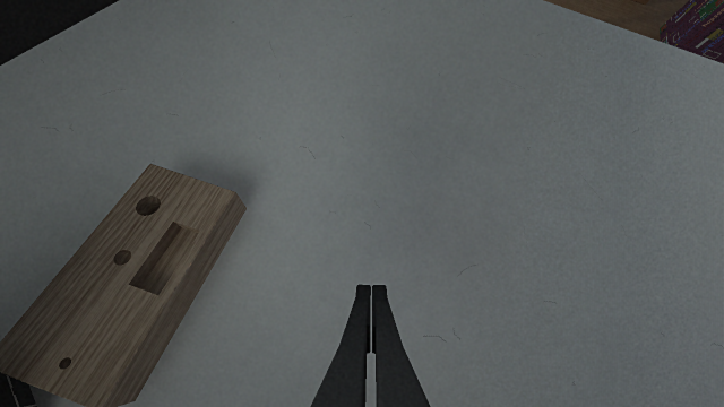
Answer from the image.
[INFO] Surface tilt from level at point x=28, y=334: 0°
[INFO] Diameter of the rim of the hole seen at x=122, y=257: 1.0cm
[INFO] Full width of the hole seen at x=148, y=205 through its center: 1.5cm
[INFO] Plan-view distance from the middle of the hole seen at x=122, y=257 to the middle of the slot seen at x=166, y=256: 2.5cm
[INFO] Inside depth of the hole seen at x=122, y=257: 0.6cm
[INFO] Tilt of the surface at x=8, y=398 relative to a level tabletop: 90°
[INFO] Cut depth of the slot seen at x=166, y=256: 1.1cm
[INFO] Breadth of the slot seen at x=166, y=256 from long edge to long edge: 2.0cm
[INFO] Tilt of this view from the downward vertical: 27°
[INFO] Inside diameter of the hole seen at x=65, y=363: 0.5cm
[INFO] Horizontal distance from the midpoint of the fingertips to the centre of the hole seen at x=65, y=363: 15.9cm
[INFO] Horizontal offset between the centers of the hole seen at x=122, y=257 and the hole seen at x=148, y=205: 3.5cm
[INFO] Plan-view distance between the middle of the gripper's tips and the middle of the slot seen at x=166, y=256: 12.7cm
